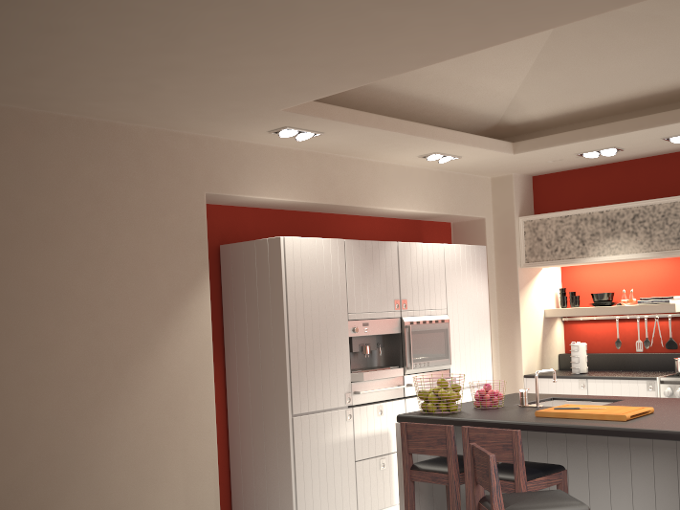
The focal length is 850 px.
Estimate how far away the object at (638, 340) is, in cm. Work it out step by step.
Opposite edges: (638, 316), (638, 351)
Actual span: about 34.8 cm
Span in the image = 351 - 316 = 35 px
Depth = focal length * actual span / span in the image = 850 * 34.8 / 35 = 845.1 cm
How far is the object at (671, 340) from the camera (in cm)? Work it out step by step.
Opposite edges: (669, 316), (671, 349)
Actual span: about 32.4 cm
Span in the image = sqrt((671 - 669)^2 + (349 - 316)^2) = 33 px
Depth = focal length * actual span / span in the image = 850 * 32.4 / 33 = 834.5 cm
